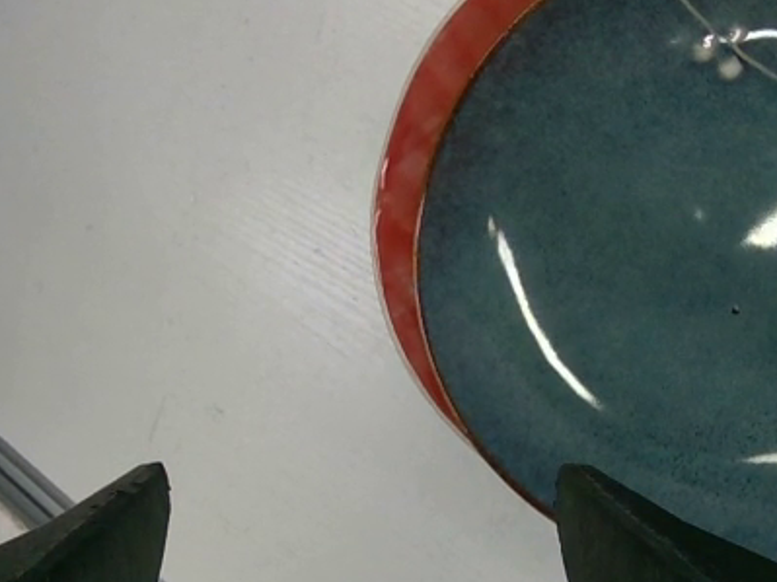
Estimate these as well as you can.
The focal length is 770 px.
Input: As seen in the frame, on which horizontal side of the dark teal plate at x=707, y=242 are the fingertips?
1: right 2: left
Output: 2
Input: What direction should the gripper shift laterally to get farther from the red plate at x=407, y=183?
1: right 2: left
Output: 2
Input: Will the fingertips stop short of the dark teal plate at x=707, y=242 if the gripper is pushed forward 0.19m?
1: Yes 2: No
Output: 2
